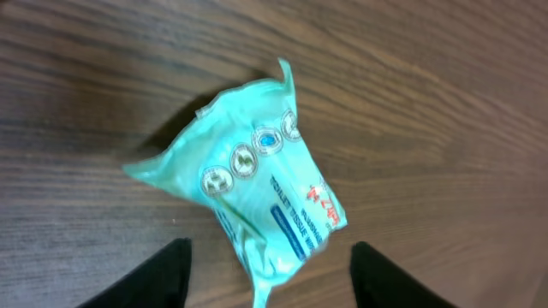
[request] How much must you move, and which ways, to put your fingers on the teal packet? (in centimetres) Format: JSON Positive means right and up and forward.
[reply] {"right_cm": -1.5, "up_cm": 1.8, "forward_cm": 3.1}
